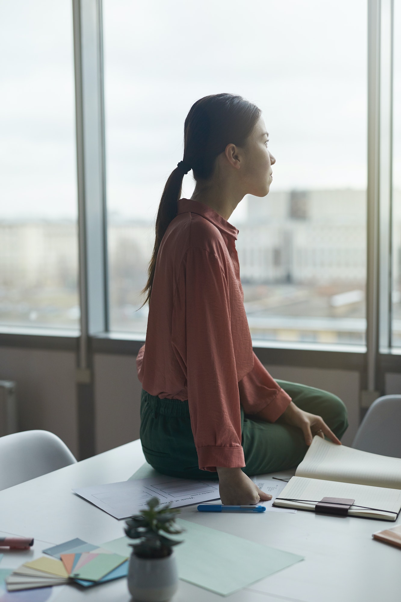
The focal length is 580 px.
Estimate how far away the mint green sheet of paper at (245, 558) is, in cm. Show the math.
Edges: (176, 521), (302, 560)
Real size parallel to the image plane ≈ 20.0 cm
Apparent size = √((302 − 176)² + (560 − 521)²) = 132 px
Depth = focal length × real size ÷ apparent size = 580 × 20.0 ÷ 132 = 87.9 cm
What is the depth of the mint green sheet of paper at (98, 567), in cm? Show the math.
Edges: (69, 577), (126, 557)
Real size parallel to the image plane ≈ 8.9 cm
Apparent size = √((126 − 69)² + (577 − 557)²) = 60 px
Depth = focal length × real size ÷ apparent size = 580 × 8.9 ÷ 60 = 86.0 cm
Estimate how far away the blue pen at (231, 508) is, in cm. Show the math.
Edges: (197, 507), (266, 509)
Real size parallel to the image plane ≈ 13.1 cm
Apparent size = √((266 − 197)² + (509 − 507)²) = 69 px
Depth = focal length × real size ÷ apparent size = 580 × 13.1 ÷ 69 = 110.1 cm
